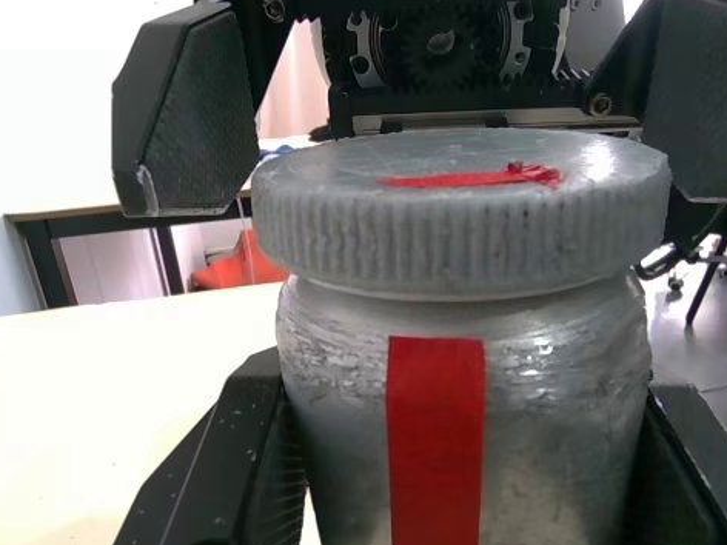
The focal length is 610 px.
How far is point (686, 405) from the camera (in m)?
0.07
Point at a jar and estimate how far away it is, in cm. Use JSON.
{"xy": [464, 347], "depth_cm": 6.0}
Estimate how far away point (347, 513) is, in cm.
7.3
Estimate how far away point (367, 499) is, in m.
0.07
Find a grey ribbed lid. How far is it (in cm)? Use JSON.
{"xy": [344, 228], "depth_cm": 5.8}
